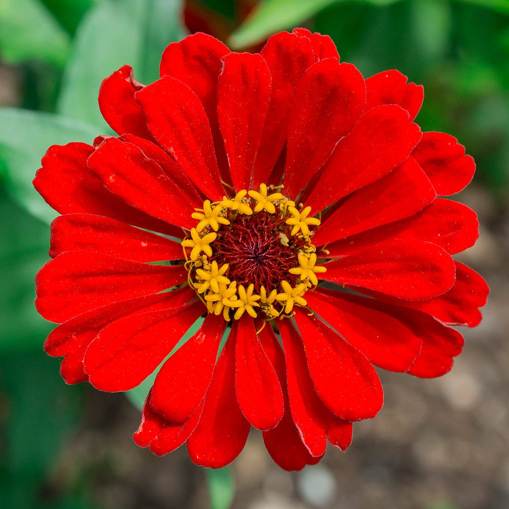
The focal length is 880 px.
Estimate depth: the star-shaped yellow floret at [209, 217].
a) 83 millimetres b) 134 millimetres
b
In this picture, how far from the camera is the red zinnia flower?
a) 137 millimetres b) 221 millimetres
a
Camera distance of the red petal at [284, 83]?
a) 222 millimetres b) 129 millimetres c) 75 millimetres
b
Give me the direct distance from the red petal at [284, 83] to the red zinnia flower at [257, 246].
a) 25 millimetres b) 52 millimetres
a
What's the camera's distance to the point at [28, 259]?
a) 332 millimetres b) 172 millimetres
b
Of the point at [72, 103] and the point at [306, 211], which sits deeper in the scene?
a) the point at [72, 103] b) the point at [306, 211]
a
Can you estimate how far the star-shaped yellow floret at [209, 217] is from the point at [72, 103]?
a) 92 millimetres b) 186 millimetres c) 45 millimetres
c
